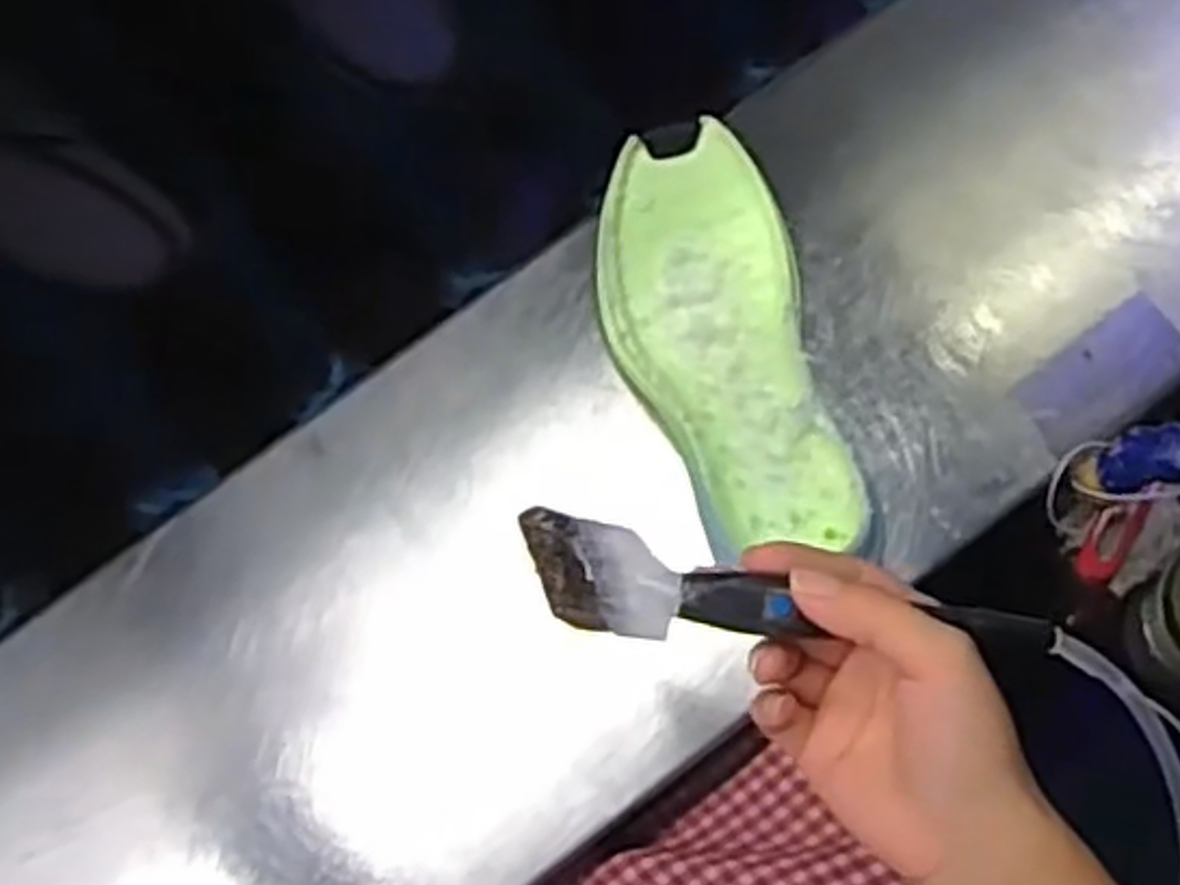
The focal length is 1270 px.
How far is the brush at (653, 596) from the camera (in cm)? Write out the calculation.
Opposite edges: (517, 523), (1053, 645)
Actual size parallel to the image plane ≈ 17.3 cm
Size in the image = √((1053 - 517)² + (645 - 523)²) = 550 px
Distance from the camera = focal length × actual size / size in the image = 1270 × 17.3 / 550 = 39.9 cm
